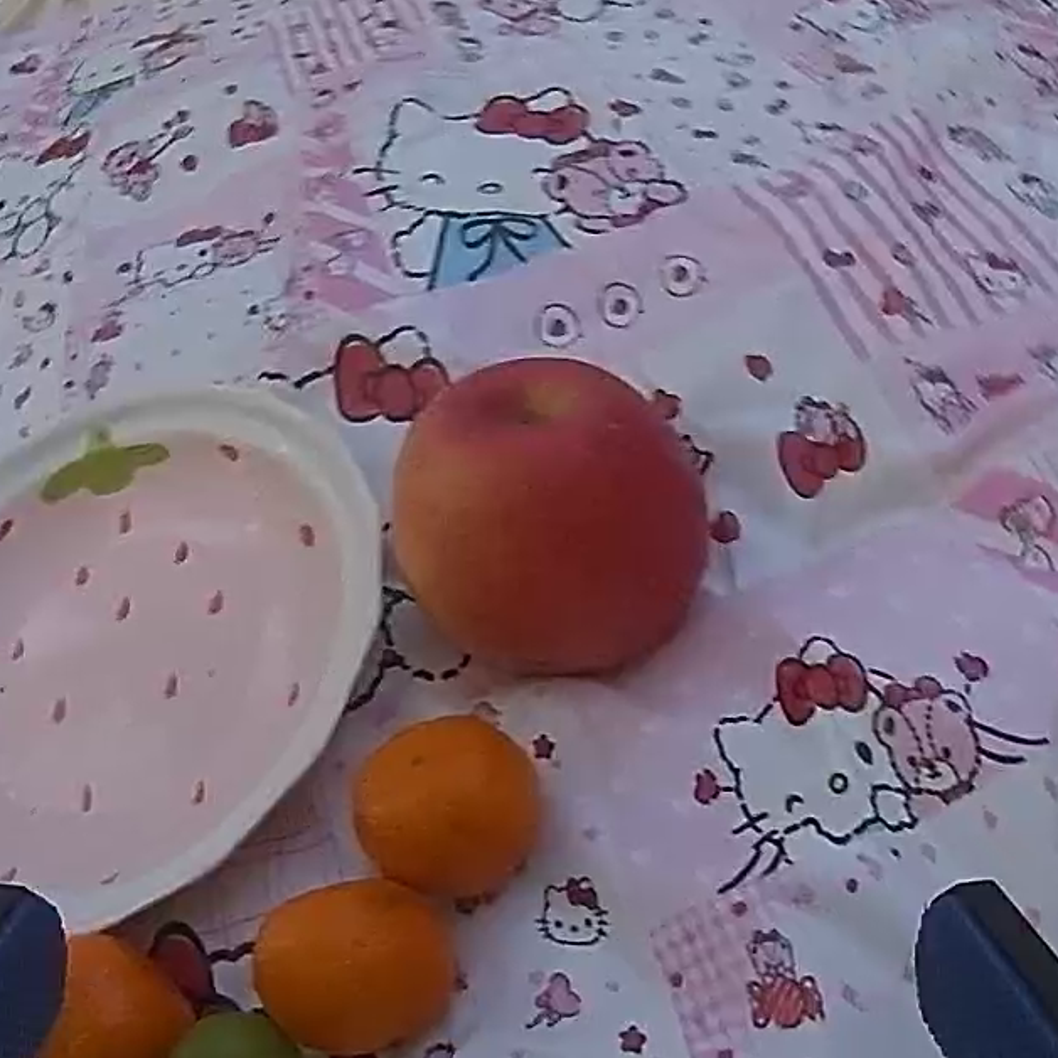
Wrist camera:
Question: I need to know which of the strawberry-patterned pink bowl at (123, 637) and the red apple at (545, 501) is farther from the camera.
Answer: Probably the strawberry-patterned pink bowl.

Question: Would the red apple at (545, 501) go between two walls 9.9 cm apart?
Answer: Yep.

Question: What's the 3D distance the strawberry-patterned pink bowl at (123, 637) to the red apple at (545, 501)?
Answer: I'd say 162 mm.

